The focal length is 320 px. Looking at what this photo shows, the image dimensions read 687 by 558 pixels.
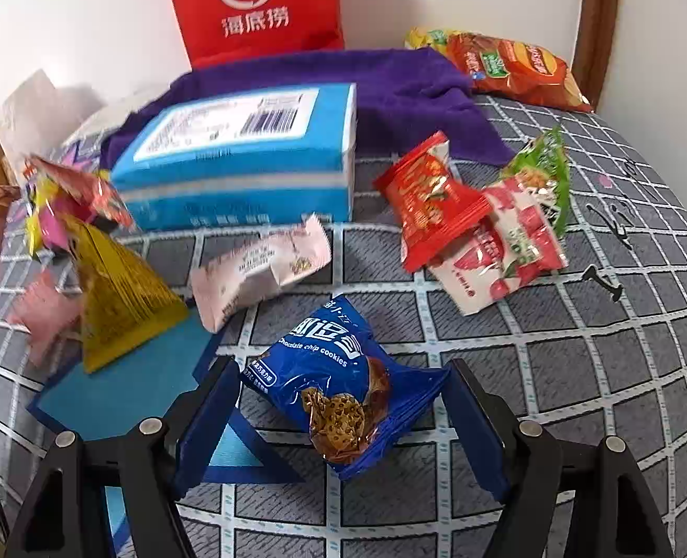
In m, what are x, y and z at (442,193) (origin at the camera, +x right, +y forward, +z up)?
(0.049, 0.152, 0.043)

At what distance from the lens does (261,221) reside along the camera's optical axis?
0.621 ft

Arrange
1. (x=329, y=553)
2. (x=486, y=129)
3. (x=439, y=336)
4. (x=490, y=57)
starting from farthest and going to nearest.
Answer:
(x=490, y=57), (x=486, y=129), (x=439, y=336), (x=329, y=553)

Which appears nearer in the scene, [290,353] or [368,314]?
[290,353]

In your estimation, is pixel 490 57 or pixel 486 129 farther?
pixel 490 57

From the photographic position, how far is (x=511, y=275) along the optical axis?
0.486ft

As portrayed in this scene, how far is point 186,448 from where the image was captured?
67 millimetres

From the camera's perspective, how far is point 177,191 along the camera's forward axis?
6.80 inches

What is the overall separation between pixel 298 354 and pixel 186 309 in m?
0.085

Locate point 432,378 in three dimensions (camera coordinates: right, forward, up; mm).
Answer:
(30, 104, -34)

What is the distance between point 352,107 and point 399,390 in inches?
6.16

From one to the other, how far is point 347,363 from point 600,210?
0.229m

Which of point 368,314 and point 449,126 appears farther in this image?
point 449,126

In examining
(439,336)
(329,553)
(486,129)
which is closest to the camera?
(329,553)

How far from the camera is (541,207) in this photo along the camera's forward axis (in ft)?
0.492

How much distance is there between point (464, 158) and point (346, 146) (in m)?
0.126

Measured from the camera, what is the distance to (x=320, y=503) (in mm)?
102

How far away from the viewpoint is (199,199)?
0.177 m

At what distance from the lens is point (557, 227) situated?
0.153 meters

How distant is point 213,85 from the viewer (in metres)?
0.349

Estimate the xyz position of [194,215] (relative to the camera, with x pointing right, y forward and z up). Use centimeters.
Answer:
(-9.5, 18.8, 4.1)

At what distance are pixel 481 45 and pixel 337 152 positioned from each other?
0.316 metres

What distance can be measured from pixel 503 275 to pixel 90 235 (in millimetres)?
213
